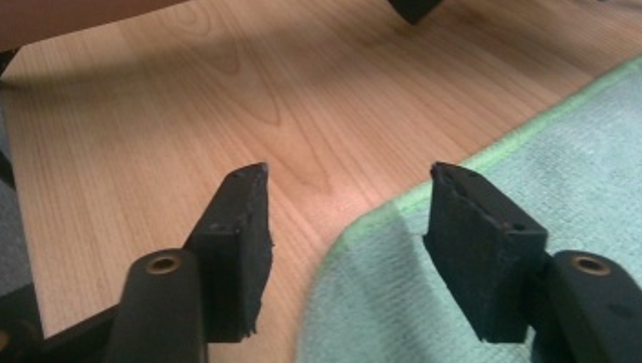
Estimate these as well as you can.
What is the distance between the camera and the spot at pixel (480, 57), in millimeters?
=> 185 mm.
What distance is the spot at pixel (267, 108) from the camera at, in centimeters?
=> 17 cm.
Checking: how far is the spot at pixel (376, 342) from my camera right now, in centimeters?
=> 11 cm.
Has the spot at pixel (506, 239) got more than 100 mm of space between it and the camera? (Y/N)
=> N.
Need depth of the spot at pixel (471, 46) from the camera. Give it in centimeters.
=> 19 cm.
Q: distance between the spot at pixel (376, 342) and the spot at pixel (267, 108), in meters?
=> 0.10 m.
